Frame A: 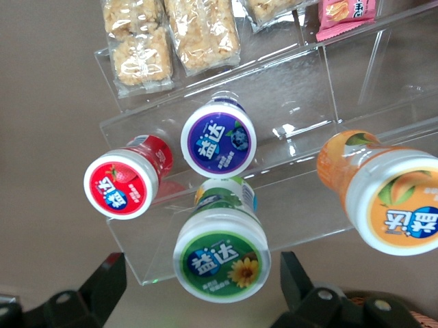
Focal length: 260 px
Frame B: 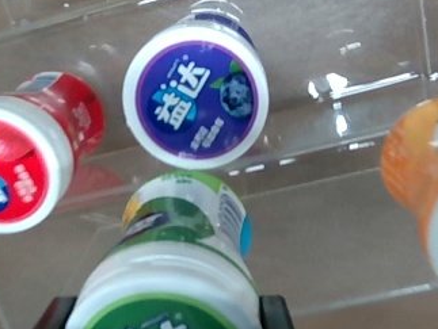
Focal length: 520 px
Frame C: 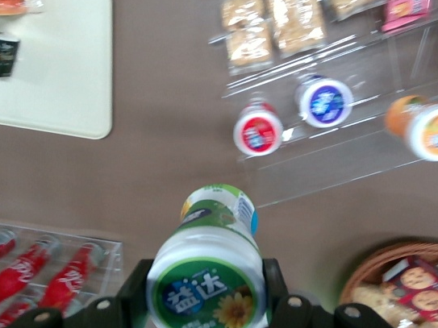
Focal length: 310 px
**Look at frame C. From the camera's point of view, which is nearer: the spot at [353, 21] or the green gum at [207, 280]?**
the green gum at [207, 280]

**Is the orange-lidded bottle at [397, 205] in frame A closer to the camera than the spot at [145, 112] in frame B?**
yes

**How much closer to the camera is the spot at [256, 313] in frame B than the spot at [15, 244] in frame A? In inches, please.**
11.6 inches

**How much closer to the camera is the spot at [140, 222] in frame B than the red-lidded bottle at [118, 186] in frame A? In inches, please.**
1.3 inches

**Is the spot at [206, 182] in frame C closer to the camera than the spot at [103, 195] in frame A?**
no

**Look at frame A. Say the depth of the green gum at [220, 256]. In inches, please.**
around 5.7 inches

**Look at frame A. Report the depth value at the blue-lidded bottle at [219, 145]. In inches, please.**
around 7.4 inches

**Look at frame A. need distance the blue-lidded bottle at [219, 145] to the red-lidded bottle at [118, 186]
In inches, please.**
around 3.3 inches

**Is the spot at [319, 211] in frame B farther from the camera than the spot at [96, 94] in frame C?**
no

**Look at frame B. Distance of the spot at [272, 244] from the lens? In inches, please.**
around 15.8 inches

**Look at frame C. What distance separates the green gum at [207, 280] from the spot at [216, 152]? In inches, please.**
around 17.6 inches

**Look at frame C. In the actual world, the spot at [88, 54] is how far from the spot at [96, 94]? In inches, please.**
around 2.7 inches

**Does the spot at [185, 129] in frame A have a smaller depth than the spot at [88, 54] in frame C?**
yes

